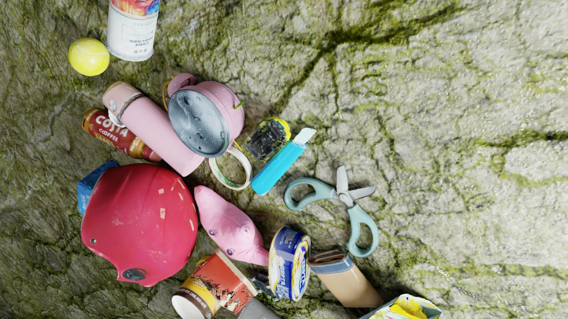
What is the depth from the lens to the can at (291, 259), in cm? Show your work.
Edge pixels: (290, 229), (286, 297)
True size across the view: about 12.0 cm
Size in the image = sqrt((290 - 286)^2 + (297 - 229)^2) = 68 px
Focal length: about 410 px
Depth = focal length * true size / size in the image = 410 * 12.0 / 68 = 72.4 cm
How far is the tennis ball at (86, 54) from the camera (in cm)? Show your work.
Edge pixels: (68, 57), (110, 57)
True size across the view: about 7.3 cm
Size in the image = 110 - 68 = 42 px
Depth = focal length * true size / size in the image = 410 * 7.3 / 42 = 71.3 cm
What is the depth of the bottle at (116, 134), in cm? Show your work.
Edge pixels: (84, 115), (161, 158)
True size across the view: about 17.2 cm
Size in the image = sqrt((161 - 84)^2 + (158 - 115)^2) = 88 px
Depth = focal length * true size / size in the image = 410 * 17.2 / 88 = 80.1 cm
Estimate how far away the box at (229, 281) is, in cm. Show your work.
Edge pixels: (204, 261), (245, 305)
True size across the view: about 11.3 cm
Size in the image = sqrt((245 - 204)^2 + (305 - 261)^2) = 60 px
Depth = focal length * true size / size in the image = 410 * 11.3 / 60 = 77.2 cm
